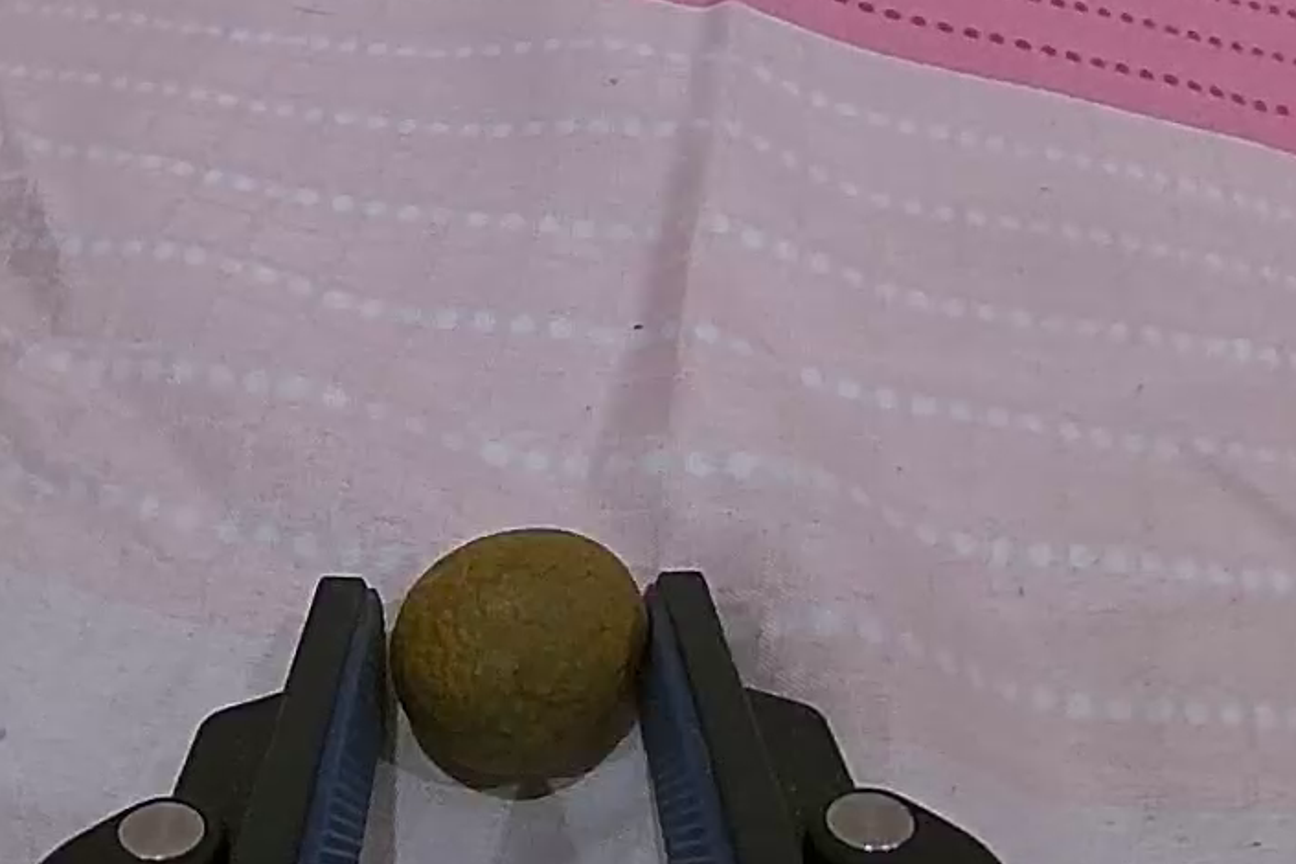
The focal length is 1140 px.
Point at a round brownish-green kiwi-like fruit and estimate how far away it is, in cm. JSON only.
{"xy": [515, 646], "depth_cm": 10.5}
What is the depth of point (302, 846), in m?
0.076
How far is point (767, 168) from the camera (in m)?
0.172
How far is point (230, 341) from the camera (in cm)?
15.4
